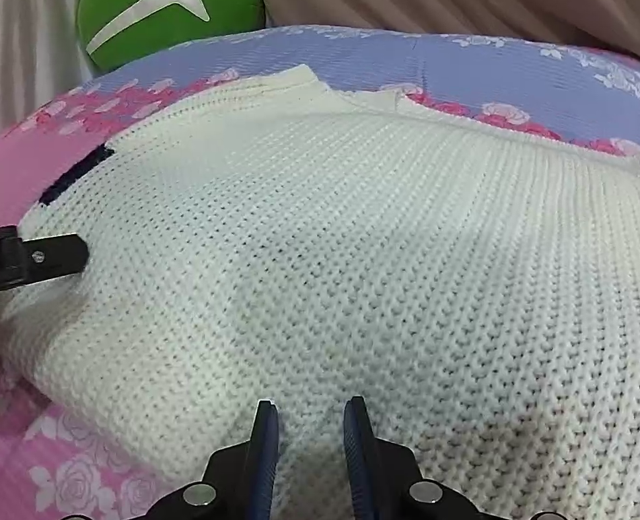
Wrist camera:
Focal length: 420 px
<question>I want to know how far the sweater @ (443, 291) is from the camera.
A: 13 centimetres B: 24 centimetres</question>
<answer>A</answer>
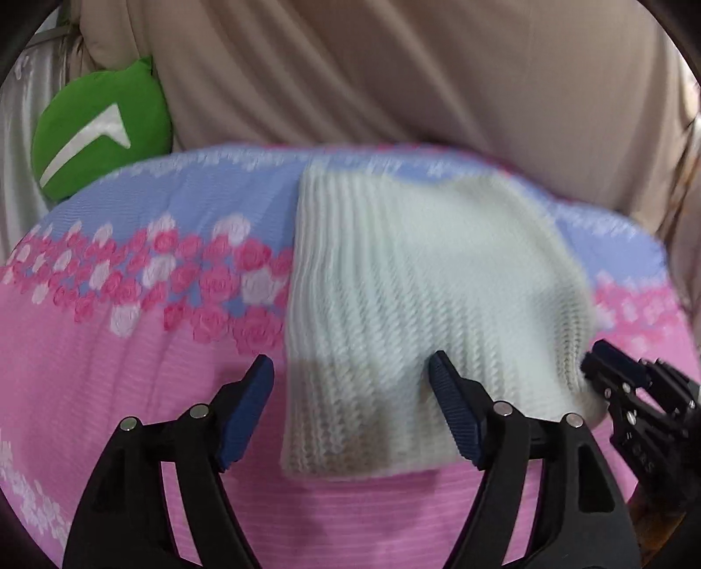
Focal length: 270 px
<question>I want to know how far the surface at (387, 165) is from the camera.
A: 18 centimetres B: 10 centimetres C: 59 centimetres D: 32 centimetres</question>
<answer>D</answer>
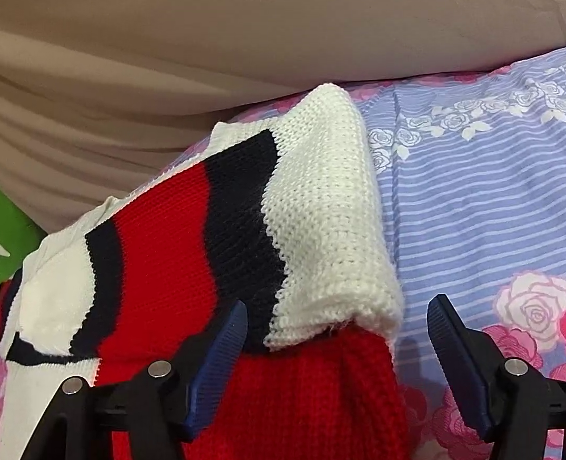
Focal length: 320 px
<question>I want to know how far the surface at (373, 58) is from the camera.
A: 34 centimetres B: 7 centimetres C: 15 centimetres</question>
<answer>A</answer>
